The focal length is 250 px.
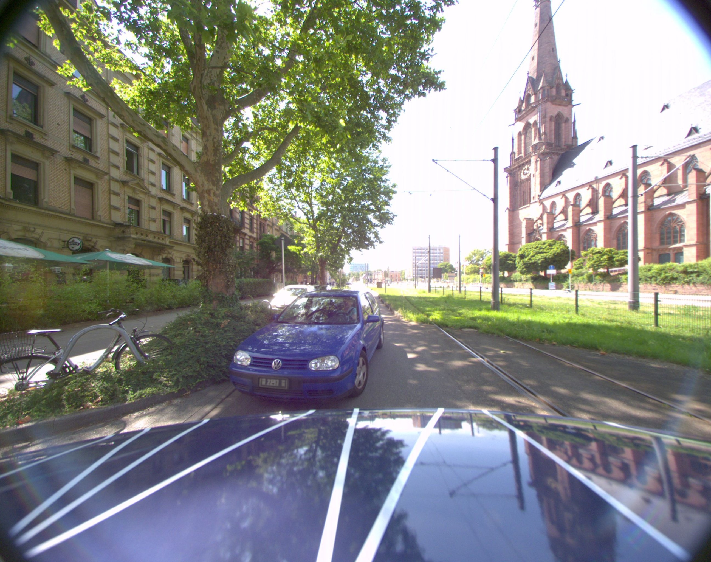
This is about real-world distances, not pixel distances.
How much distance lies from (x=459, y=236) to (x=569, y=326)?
24624mm

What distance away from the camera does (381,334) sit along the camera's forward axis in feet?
18.7

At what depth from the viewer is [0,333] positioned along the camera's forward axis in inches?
260

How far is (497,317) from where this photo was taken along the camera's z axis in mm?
9722

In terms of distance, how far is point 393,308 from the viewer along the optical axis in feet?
44.7

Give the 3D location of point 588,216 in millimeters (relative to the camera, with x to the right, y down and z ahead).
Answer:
(44453, -12875, 47865)

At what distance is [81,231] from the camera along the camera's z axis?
545 inches

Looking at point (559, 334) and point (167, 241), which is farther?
point (167, 241)

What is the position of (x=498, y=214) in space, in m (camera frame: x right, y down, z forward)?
(6.36, -3.10, 11.19)

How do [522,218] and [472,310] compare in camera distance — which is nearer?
[472,310]

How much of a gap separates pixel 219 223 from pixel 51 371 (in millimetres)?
3982

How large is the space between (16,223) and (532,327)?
21.2 metres

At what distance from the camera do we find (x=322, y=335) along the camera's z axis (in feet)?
12.3

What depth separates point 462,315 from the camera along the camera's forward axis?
11.1 meters

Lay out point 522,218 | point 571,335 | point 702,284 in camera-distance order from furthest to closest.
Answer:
point 522,218 > point 702,284 > point 571,335

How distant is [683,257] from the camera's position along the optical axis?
3291 centimetres

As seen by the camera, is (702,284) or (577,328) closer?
(577,328)

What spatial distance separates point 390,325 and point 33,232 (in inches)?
671

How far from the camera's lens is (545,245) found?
40055 mm

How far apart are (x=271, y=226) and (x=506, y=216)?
203 ft

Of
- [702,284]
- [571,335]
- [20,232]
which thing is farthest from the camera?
[702,284]

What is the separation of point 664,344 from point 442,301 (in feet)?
39.5

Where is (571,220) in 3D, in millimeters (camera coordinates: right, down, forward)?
(40660, -11896, 47228)
